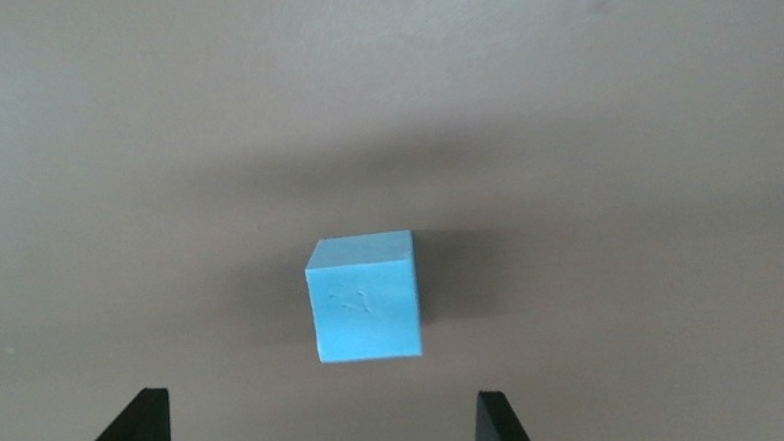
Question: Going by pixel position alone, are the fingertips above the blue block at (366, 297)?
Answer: no

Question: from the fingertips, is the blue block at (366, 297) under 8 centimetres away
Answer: no

